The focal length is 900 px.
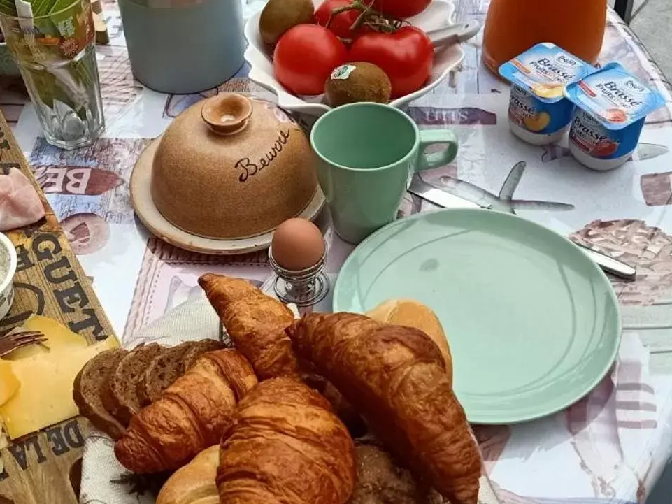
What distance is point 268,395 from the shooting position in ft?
2.04

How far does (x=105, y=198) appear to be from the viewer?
1.03 meters

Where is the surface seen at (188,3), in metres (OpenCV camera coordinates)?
(-0.18, -0.30, 1.06)

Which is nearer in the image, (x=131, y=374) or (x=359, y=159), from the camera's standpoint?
(x=131, y=374)

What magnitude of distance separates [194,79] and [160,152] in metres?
0.22

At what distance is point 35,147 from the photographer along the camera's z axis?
110cm

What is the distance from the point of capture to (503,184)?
1029 millimetres

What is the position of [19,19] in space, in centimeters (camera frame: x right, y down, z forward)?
(-35, -26, 95)

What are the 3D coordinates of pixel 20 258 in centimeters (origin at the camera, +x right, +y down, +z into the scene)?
(-34, 1, 94)

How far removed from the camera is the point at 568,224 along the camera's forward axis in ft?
3.22

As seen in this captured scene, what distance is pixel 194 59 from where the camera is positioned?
1.13 metres

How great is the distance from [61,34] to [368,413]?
1.93 ft

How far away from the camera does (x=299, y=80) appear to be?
3.49 feet

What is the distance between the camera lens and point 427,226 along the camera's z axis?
3.11ft

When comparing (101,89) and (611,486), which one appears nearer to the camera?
(611,486)

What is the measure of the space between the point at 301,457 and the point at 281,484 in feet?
0.09

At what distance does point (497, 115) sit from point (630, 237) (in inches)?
9.3

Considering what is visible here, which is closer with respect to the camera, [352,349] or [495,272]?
[352,349]

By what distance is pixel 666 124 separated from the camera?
109 cm

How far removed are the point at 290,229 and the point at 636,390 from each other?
0.33 metres

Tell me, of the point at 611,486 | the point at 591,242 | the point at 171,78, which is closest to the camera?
the point at 611,486

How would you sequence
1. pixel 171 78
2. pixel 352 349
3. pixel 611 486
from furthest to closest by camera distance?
1. pixel 171 78
2. pixel 611 486
3. pixel 352 349

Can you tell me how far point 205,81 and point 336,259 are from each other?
36 cm
